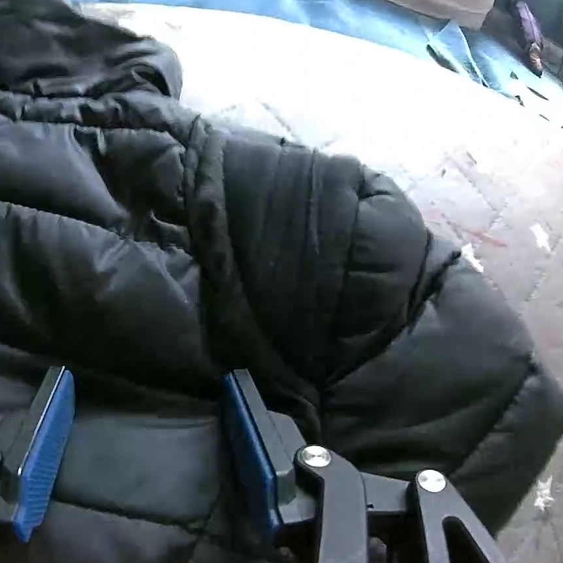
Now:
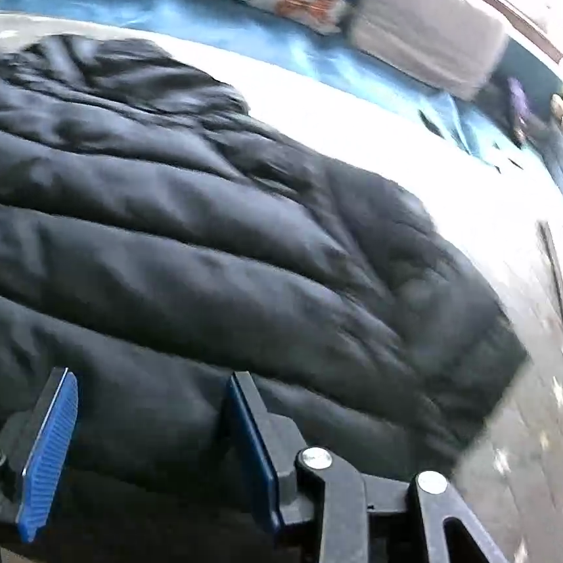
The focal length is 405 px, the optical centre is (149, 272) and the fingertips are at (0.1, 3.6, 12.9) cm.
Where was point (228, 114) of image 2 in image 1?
[127, 95]
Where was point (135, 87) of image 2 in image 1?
[13, 60]
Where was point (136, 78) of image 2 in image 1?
[15, 47]
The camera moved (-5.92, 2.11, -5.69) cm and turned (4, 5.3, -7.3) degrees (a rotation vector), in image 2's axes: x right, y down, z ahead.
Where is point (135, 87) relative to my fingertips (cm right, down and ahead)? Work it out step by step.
Same point in image 1: (13, 60)
Lens distortion: too large to triangulate
Depth ≈ 22.0 cm
Right of the camera ≈ -0.8 cm
Down from the camera ≈ -10.9 cm
Offset = (right, down, depth) − fingertips = (-0.8, -10.9, 22.0) − (0.1, 3.6, 12.9) = (-0.9, -14.5, 9.1) cm
Between the fingers? no
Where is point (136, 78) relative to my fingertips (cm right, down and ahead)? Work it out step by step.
Same point in image 1: (15, 47)
Lens distortion: too large to triangulate
Depth ≈ 22.3 cm
Right of the camera ≈ -0.8 cm
Down from the camera ≈ -11.7 cm
Offset = (right, down, depth) − fingertips = (-0.8, -11.7, 22.3) − (0.1, 3.6, 12.9) = (-0.9, -15.3, 9.4) cm
Between the fingers? no
